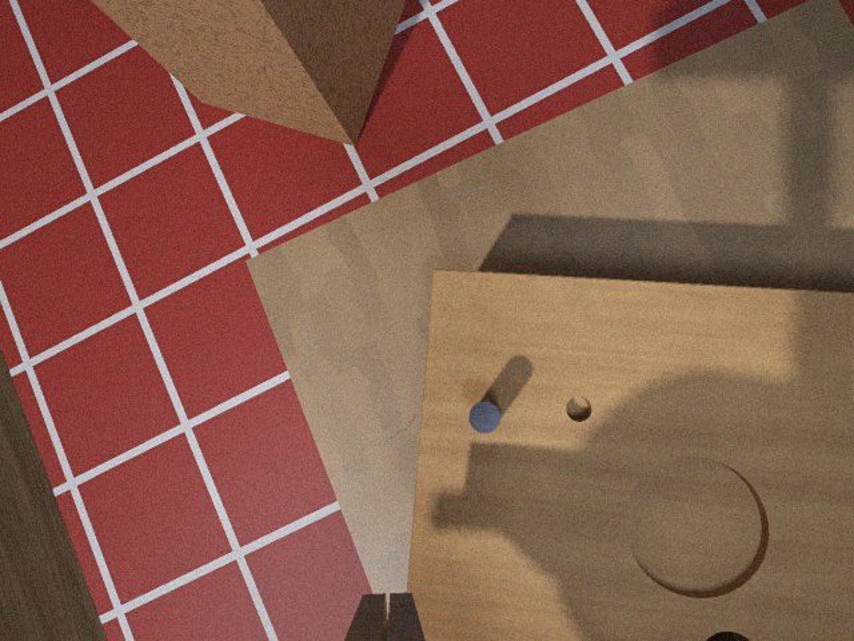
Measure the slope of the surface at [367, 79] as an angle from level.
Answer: 90 deg
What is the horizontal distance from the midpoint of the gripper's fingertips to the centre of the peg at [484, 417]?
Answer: 0.043 m
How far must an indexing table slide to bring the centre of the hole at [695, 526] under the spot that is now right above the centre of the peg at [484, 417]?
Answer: 0.063 m
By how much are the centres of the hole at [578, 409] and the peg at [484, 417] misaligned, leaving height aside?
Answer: 0.025 m
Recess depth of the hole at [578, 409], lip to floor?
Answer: 0.009 m
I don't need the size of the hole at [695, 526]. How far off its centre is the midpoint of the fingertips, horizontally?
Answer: 0.074 m
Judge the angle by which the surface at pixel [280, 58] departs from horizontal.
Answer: 90 deg
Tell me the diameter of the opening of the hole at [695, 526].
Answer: 0.037 m
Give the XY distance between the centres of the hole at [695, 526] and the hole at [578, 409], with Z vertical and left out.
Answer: 0.043 m
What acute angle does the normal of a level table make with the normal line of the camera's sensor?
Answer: 10 deg
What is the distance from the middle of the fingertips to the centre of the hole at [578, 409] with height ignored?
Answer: 0.059 m
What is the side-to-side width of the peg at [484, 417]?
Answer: 0.008 m
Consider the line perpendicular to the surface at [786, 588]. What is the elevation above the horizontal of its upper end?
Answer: 90 deg
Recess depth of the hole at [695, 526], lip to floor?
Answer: 0.005 m
